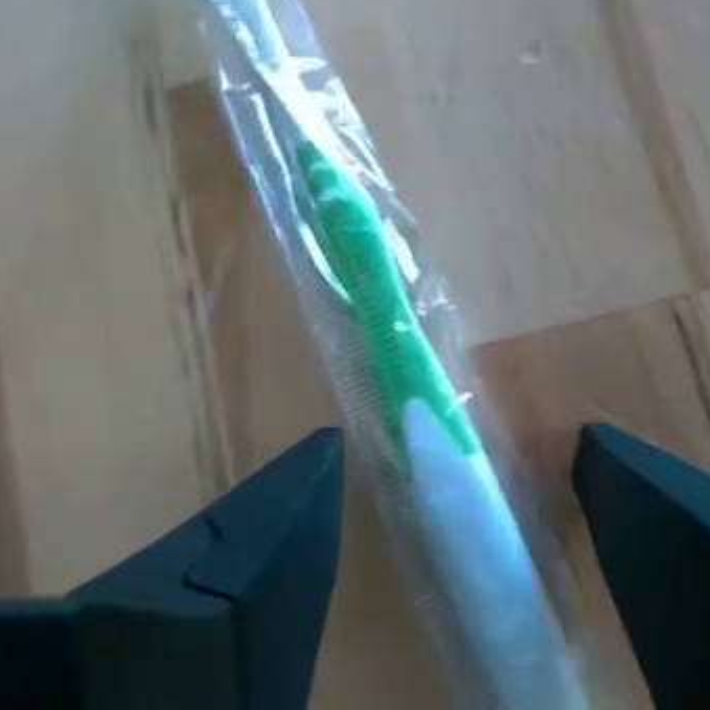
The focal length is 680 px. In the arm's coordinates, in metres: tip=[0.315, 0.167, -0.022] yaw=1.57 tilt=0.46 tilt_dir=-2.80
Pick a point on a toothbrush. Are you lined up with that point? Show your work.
Toothbrush: pixel (512, 635)
Going straight down, the gripper lands at: (477, 448)
Error right in the image: about 0.006 m
Error up in the image: about -0.021 m
Image right, in the arm's axes = (cos(yaw), sin(yaw)) = (cos(1.57), sin(1.57)) = (0.001, 1.000)
Image up, in the arm's axes = (-sin(yaw), cos(yaw)) = (-1.000, 0.001)
Move = error right * image right + error up * image up = 0.006 * (0.001, 1.000) + (-0.021) * (-1.000, 0.001) = (0.021, 0.006) m
Target = tip + move = (0.315, 0.167) + (0.021, 0.006) = (0.336, 0.173) m
Distance to move = sqrt(0.021^2 + 0.006^2) = 0.022 m
Lined up (within 0.02 m)? 0.022 >= 0.02, so no
